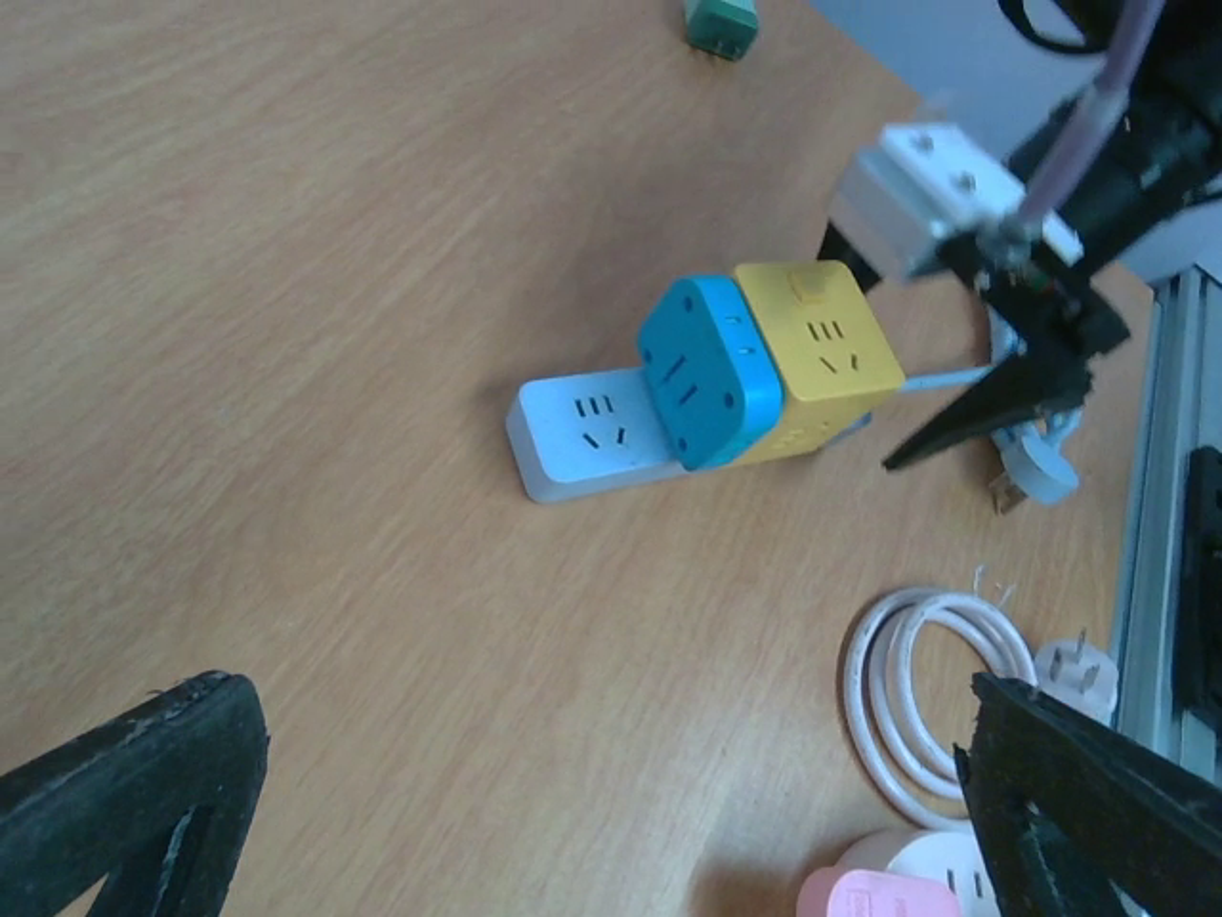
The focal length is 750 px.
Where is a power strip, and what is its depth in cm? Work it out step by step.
Position in the image: (583, 430)
Edges: (511, 448), (655, 418)
Apparent size = sqrt((655 - 511)^2 + (448 - 418)^2) = 147 px
Physical size ≈ 5.9 cm
Depth = focal length * physical size / apparent size = 750 * 5.9 / 147 = 30.1 cm
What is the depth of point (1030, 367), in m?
0.26
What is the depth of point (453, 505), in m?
0.29
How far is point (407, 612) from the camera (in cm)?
26.3
